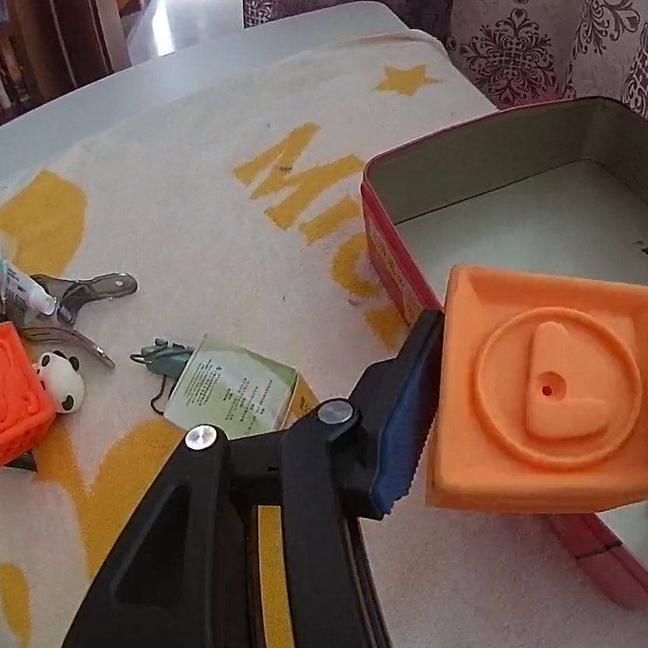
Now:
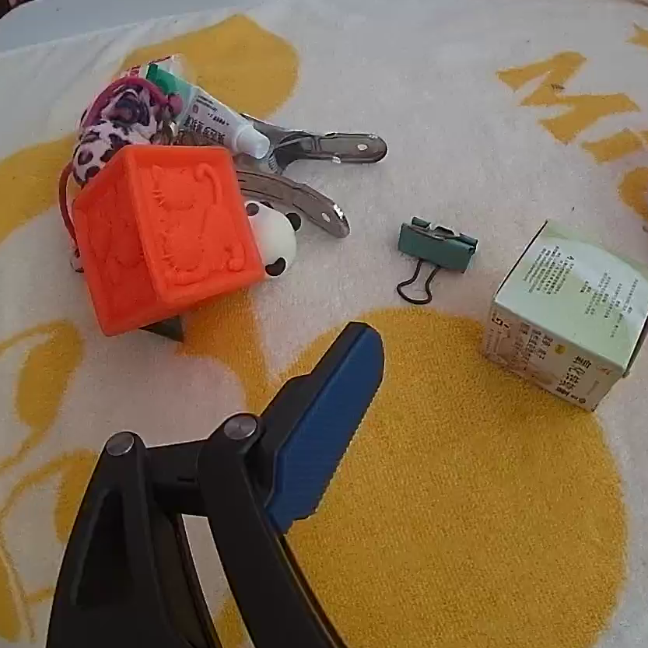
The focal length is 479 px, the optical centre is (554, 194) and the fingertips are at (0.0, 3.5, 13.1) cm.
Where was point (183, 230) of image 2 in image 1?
out of view
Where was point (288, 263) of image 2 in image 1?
[77, 397]
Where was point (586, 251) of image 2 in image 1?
[232, 360]
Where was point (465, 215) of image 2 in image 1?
[197, 326]
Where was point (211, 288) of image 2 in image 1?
[18, 432]
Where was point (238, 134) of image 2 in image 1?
[32, 298]
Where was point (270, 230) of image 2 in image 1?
[56, 375]
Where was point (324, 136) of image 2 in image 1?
[92, 281]
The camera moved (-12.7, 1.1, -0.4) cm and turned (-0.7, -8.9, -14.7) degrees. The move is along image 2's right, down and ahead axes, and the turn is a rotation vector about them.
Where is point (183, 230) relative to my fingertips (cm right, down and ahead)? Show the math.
Match in image 1: out of view, so can't triangulate
Depth ≈ 11.7 cm
Right of the camera ≈ -11.7 cm
Down from the camera ≈ 1.1 cm
From the fingertips = (right, down, depth) - fingertips = (-11.7, 1.1, 11.7) - (0.0, 3.5, 13.1) = (-11.7, -2.4, -1.4) cm
Between the fingers? no
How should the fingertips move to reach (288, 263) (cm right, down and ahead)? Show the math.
Match in image 1: (77, 397)
Lens distortion: too large to triangulate
Depth ≈ 17.3 cm
Right of the camera ≈ -10.9 cm
Down from the camera ≈ 2.8 cm
From the fingertips = (right, down, depth) - fingertips = (-10.9, 2.8, 17.3) - (0.0, 3.5, 13.1) = (-10.9, -0.7, 4.2) cm
Between the fingers? no
